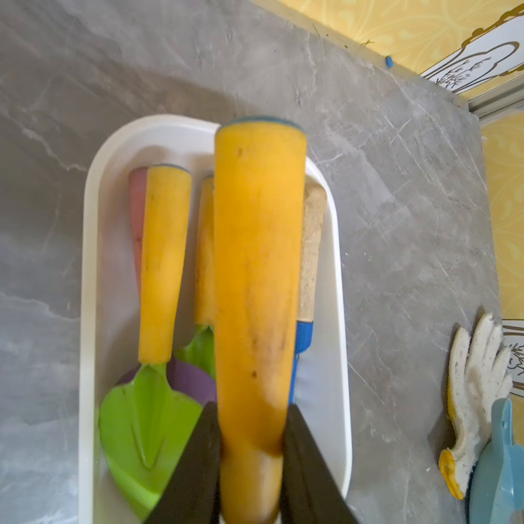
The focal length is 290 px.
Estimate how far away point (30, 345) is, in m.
0.173
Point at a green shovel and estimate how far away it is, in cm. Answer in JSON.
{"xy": [149, 417], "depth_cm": 15.4}
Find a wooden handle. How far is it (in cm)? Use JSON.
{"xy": [166, 199], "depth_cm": 15.8}
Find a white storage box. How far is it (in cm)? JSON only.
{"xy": [169, 139], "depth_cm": 16.7}
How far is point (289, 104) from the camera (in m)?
0.293
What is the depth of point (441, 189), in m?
0.420
